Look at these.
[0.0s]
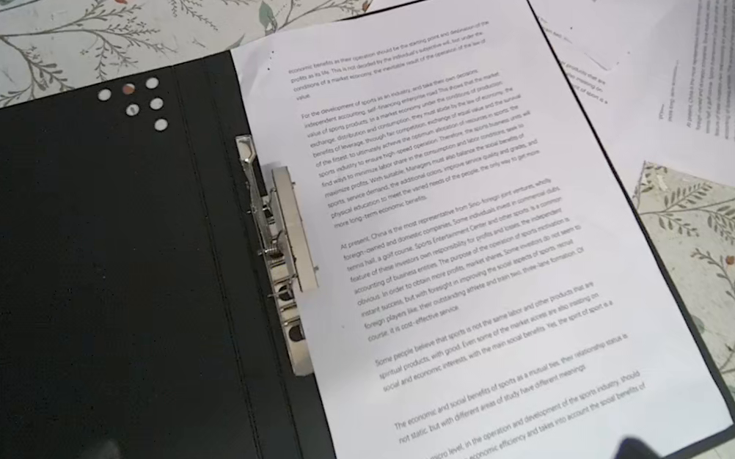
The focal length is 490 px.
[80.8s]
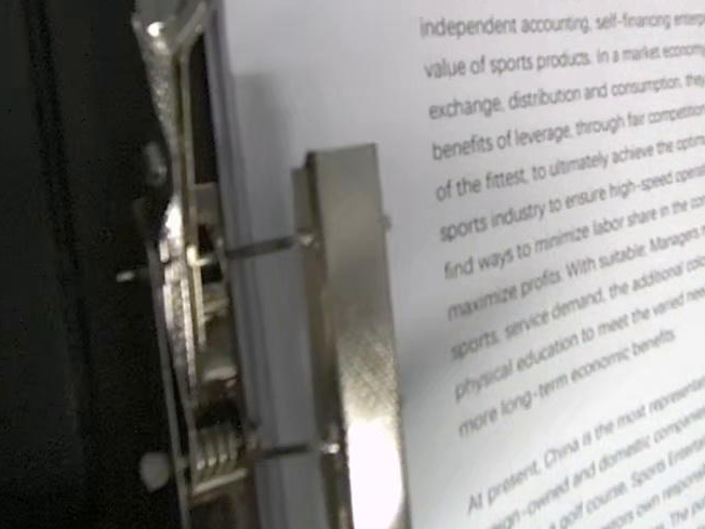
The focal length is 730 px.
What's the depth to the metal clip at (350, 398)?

approx. 10.3 centimetres

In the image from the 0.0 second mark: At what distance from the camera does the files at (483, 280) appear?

approx. 29.4 centimetres

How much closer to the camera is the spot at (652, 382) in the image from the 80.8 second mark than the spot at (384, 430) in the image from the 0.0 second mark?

11.7 centimetres

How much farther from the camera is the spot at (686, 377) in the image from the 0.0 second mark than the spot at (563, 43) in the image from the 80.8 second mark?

15.7 centimetres

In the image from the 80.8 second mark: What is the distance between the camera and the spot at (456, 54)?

approx. 11.9 centimetres

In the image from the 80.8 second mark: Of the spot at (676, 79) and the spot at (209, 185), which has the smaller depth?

the spot at (209, 185)

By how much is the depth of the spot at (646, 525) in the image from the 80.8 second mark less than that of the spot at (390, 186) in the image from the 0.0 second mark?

14.9 centimetres

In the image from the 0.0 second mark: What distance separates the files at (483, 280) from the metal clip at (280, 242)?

approx. 12.0 centimetres

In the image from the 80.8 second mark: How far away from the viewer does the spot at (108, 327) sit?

approx. 10.4 centimetres

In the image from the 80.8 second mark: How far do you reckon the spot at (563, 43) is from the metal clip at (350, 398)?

approx. 7.4 centimetres

